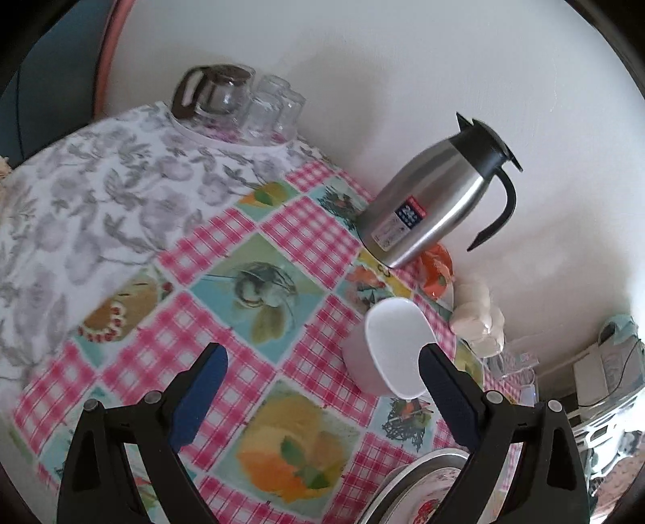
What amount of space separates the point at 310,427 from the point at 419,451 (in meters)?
0.166

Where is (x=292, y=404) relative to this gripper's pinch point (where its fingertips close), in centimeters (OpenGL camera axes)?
(-2.8, -8.7, -8.3)

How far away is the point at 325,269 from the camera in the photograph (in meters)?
0.323

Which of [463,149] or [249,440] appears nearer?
[249,440]

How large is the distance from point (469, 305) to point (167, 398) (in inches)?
17.44

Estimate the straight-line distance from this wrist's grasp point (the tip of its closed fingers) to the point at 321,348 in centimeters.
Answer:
13.9

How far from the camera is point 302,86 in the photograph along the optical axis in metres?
0.432

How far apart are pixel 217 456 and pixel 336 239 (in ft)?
1.030

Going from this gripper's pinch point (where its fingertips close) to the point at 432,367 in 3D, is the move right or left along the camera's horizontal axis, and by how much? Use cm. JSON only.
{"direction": "right", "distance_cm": 4.7}

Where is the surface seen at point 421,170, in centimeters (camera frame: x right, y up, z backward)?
(13.8, 14.7, -29.9)

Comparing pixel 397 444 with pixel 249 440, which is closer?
pixel 249 440

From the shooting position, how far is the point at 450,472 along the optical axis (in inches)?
7.33

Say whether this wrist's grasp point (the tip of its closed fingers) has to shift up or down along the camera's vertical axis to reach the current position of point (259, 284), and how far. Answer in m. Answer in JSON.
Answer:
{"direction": "up", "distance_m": 0.027}

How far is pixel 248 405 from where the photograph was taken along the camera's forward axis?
0.193m

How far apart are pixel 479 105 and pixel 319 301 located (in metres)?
0.474

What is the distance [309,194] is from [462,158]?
0.244 m

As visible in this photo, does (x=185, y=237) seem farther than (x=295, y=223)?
No

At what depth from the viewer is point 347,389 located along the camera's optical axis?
252 mm

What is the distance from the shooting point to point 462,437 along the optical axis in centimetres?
6.2

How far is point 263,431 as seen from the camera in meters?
0.186

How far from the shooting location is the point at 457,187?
28.4 centimetres

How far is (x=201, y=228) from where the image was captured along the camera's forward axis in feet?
0.843

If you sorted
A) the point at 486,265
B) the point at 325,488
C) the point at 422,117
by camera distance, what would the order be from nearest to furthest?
the point at 325,488
the point at 422,117
the point at 486,265

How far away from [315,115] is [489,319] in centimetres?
54.6

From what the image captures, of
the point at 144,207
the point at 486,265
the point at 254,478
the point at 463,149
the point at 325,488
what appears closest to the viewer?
the point at 254,478

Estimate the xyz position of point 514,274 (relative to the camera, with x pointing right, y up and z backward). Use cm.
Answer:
(48.9, 0.6, -48.7)

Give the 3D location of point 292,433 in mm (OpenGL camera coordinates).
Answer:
(-27, -147, -198)
